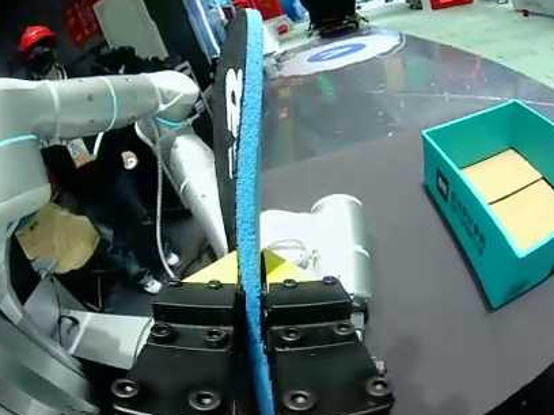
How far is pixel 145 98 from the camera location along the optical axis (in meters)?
0.462

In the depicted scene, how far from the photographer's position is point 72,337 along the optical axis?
0.837m

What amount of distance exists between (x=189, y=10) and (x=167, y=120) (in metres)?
6.312

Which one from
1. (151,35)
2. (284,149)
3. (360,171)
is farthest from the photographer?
(151,35)

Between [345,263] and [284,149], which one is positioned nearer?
[345,263]

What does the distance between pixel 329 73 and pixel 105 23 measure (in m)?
4.222

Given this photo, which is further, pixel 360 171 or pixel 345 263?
pixel 360 171

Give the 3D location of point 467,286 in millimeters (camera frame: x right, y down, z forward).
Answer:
(327, 154, 406)

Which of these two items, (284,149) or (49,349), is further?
(284,149)

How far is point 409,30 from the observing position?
488.3 cm

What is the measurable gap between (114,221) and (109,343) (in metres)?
0.917

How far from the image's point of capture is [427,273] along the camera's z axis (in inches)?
18.33

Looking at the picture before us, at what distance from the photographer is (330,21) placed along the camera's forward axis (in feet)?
19.652

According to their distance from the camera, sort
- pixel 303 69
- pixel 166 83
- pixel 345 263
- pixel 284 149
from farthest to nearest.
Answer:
pixel 303 69
pixel 284 149
pixel 166 83
pixel 345 263

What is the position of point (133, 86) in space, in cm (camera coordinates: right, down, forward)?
(-25.6, -20.9, 43.3)

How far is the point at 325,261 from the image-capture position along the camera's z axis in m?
0.421

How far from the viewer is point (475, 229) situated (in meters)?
0.393

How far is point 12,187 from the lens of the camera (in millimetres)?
223

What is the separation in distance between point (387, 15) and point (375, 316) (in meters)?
8.441

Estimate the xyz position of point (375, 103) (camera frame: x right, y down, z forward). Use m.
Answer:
(1.227, -1.215, 3.203)

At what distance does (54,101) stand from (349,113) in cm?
336.2

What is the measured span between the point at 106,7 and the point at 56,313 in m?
5.155

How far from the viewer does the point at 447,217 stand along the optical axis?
0.522 metres
